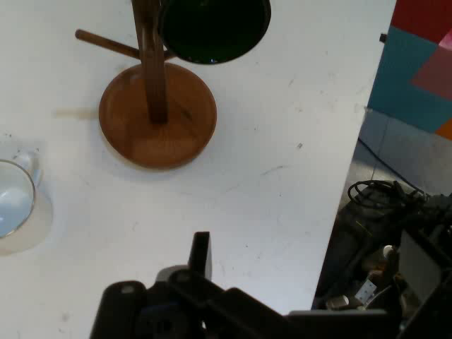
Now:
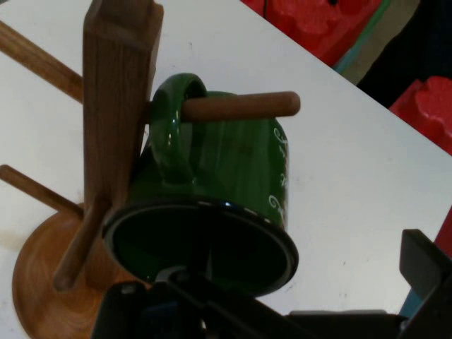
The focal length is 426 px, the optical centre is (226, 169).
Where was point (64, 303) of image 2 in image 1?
[141, 137]
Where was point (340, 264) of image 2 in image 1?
[322, 54]
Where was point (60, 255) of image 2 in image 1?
[124, 110]
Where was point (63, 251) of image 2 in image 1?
[125, 106]
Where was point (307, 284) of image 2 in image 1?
[302, 76]
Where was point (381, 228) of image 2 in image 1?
[347, 18]
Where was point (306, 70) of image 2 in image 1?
out of view
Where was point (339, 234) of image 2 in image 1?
[316, 34]
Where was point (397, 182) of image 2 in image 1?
out of view
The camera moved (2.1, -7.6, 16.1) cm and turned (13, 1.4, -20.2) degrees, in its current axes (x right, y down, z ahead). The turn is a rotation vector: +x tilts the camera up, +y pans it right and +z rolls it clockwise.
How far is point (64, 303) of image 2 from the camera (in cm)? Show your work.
Match in image 1: (141, 137)
Lens distortion: small
Corrected for the turn = (141, 137) rotated by (-13, -1.4, 20.2) degrees = (130, 203)
Disparity in y = 203 - 303 = -100 px
Pixels from centre = 203 - 169 = 34 px
Depth = (focal length × move down - pixels from centre × move ahead) / disparity = (426 × (-7.6) - 34 × 16.1) / (-100) = (-3237.6 - 547.4) / (-100) = -3785 / (-100) = 37.9 cm
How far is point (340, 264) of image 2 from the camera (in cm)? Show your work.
Match in image 1: (322, 54)
Lens distortion: small
Corrected for the turn = (322, 54) rotated by (-13, -1.4, 20.2) degrees = (325, 189)
Disparity in y = 189 - 264 = -75 px
Pixels from centre = 189 - 169 = 20 px
Depth = (focal length × move down - pixels from centre × move ahead) / disparity = (426 × (-7.6) - 20 × 16.1) / (-75) = (-3237.6 - 322) / (-75) = -3559.6 / (-75) = 47.5 cm
